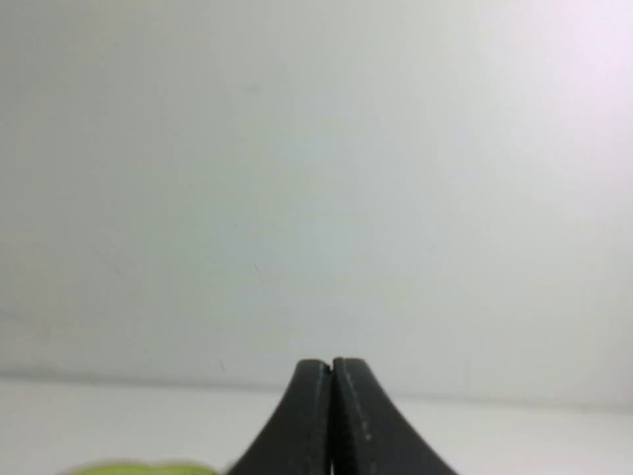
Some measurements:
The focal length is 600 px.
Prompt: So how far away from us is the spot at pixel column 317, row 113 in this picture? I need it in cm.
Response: Depth: 50.9 centimetres.

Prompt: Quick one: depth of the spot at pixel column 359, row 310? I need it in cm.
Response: The camera is 54.0 centimetres from the spot at pixel column 359, row 310.

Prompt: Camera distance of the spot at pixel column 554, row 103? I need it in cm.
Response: Looks like 50.8 centimetres.

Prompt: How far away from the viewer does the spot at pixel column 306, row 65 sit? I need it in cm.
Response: About 50.4 centimetres from the camera.

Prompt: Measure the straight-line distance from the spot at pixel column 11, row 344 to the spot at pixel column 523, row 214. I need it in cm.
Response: About 47.4 centimetres, straight-line.

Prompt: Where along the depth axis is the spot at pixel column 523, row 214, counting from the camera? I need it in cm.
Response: Close to 52.3 centimetres.

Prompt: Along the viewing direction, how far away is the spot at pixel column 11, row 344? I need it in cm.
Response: Roughly 54.6 centimetres.

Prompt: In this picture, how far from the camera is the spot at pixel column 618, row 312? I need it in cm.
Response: Maybe 54.0 centimetres.

